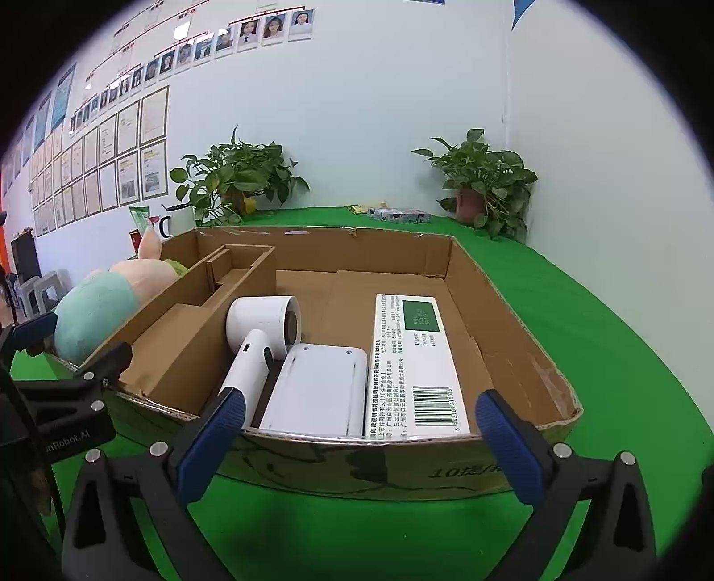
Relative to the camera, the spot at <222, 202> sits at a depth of 80.7 cm.
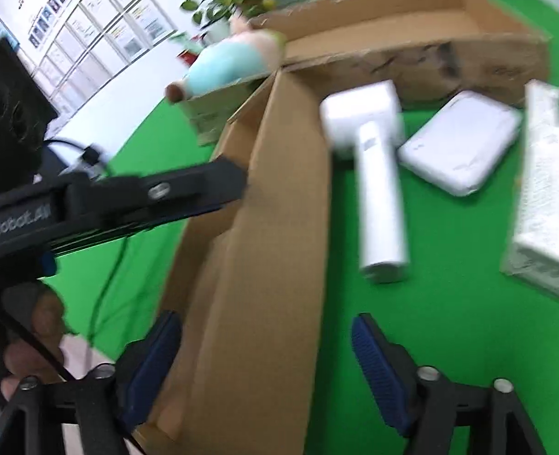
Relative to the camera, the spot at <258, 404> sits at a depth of 9.8 cm.
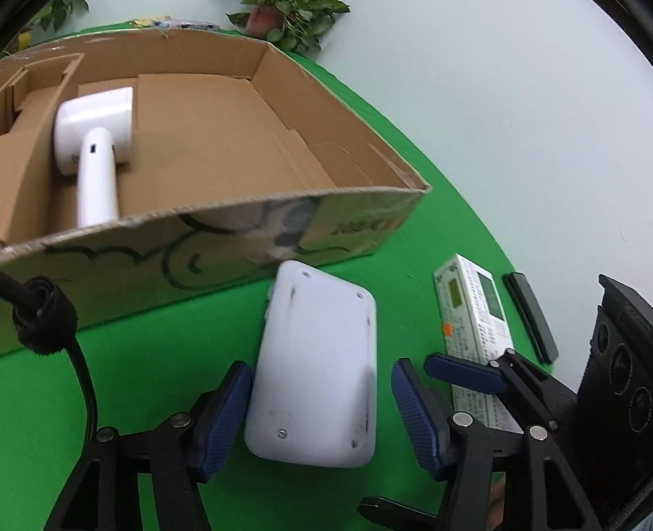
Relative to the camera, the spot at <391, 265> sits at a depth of 21.7 cm.
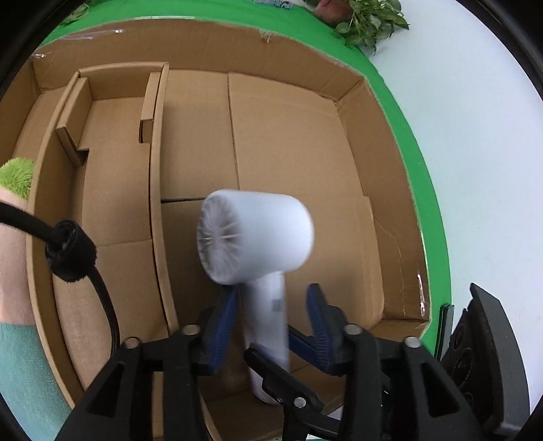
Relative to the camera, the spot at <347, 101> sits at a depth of 24.4 cm.
